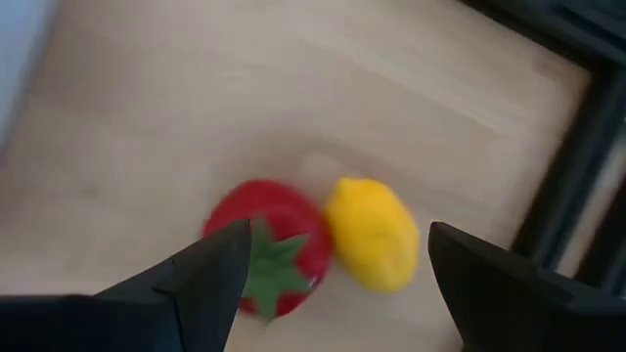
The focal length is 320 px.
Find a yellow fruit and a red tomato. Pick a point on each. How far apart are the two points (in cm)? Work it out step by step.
Yellow fruit: pixel (372, 235), depth ~ 15.9 cm
Red tomato: pixel (263, 248), depth ~ 14.4 cm
Difference across the image ~ 5.2 cm
Depth difference = 15.9 - 14.4 = 1.5 cm
Straight-line distance = sqrt(difference across the image**2 + depth difference**2) = sqrt(5.2**2 + 1.5**2) = 5.4 cm
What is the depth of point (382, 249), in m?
0.16
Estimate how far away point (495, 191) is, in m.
0.21
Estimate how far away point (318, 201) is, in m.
0.20
